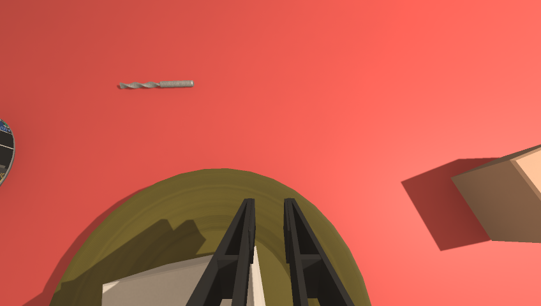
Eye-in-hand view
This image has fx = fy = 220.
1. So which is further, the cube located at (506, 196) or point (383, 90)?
Point (383, 90)
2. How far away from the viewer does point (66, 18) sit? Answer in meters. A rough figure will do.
0.21 m
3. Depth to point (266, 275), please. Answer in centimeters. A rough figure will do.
13 cm
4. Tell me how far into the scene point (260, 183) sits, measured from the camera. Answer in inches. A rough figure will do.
5 in
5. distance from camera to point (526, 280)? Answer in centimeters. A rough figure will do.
13 cm
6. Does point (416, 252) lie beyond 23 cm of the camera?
No
